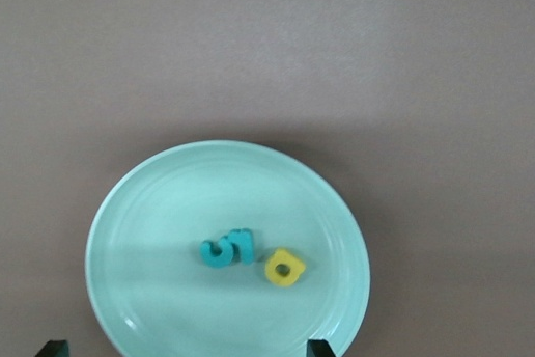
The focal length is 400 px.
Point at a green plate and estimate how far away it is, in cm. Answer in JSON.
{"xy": [219, 334], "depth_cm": 31.0}
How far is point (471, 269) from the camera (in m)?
0.282
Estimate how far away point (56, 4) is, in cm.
27.2
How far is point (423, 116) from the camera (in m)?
0.262
